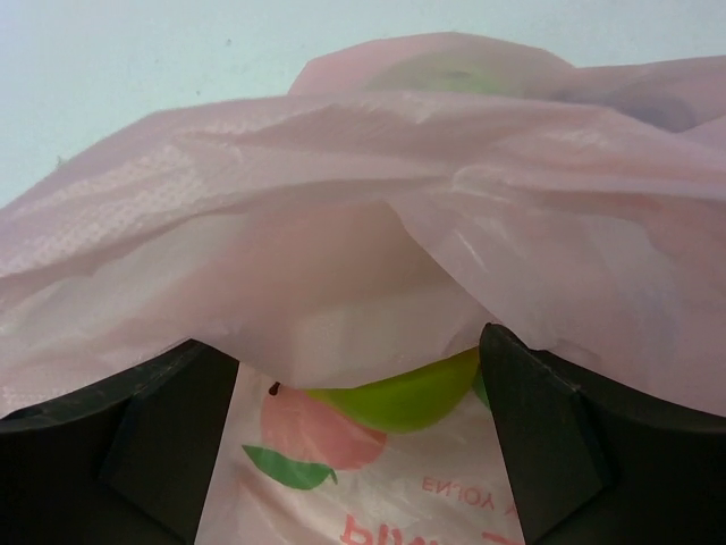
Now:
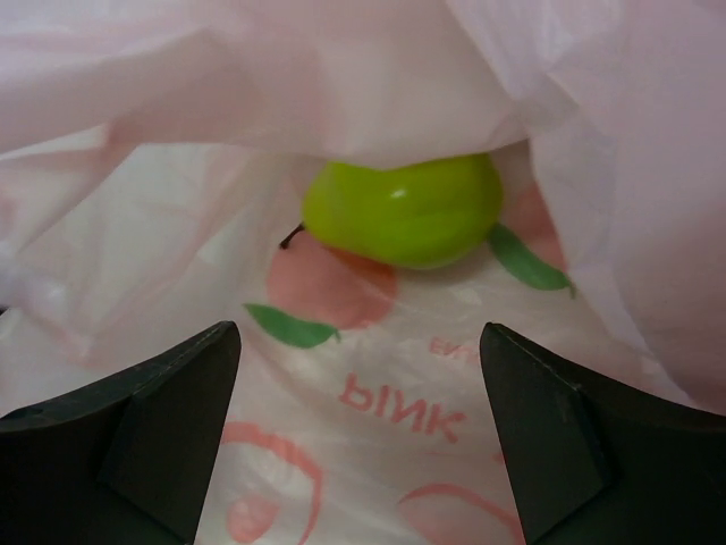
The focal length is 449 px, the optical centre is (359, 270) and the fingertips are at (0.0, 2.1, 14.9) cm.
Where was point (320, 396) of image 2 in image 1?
[321, 537]
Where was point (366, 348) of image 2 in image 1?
[362, 488]
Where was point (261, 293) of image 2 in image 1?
[256, 435]
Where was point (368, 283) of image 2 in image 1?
[357, 427]
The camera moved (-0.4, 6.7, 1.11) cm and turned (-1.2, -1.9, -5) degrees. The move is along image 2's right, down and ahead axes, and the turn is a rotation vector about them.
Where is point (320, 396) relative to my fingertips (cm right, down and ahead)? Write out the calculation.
Match in image 1: (321, 537)
Lens distortion: small
With the camera's turn undone = (321, 537) rotated by (1.2, 1.9, 5) degrees = (314, 520)
Disparity in y = 520 − 396 = 124 px
Pixels from centre = 520 − 270 = 250 px
Depth = (focal length × move down − pixels from centre × move ahead) / disparity = (449 × 6.7 − 250 × 1.11) / 124 = (3008.3 − 277.5) / 124 = 2730.8 / 124 = 22.0 cm
Right of the camera = (x − centre x) × depth / focal length = (320 − 359) × 22.0 / 449 = -1.9 cm
Down from the camera = (y − centre y) × depth / focal length = (396 − 270) × 22.0 / 449 = 6.2 cm
Offset = (right, down, depth) − fingertips = (-1.9, 6.2, 22.0) − (0.0, 2.1, 14.9) = (-1.9, 4.1, 7.1) cm
Between the fingers? no
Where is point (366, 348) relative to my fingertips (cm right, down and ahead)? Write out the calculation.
Match in image 1: (362, 488)
Lens distortion: small
With the camera's turn undone = (362, 488) rotated by (1.2, 1.9, 5) degrees = (358, 477)
Disparity in y = 477 − 348 = 129 px
Pixels from centre = 477 − 270 = 207 px
Depth = (focal length × move down − pixels from centre × move ahead) / disparity = (449 × 6.7 − 207 × 1.11) / 129 = (3008.3 − 229.77) / 129 = 2778.53 / 129 = 21.5 cm
Right of the camera = (x − centre x) × depth / focal length = (366 − 359) × 21.5 / 449 = 0.3 cm
Down from the camera = (y − centre y) × depth / focal length = (348 − 270) × 21.5 / 449 = 3.7 cm
Offset = (right, down, depth) − fingertips = (0.3, 3.7, 21.5) − (0.0, 2.1, 14.9) = (0.3, 1.6, 6.6) cm
Between the fingers? no
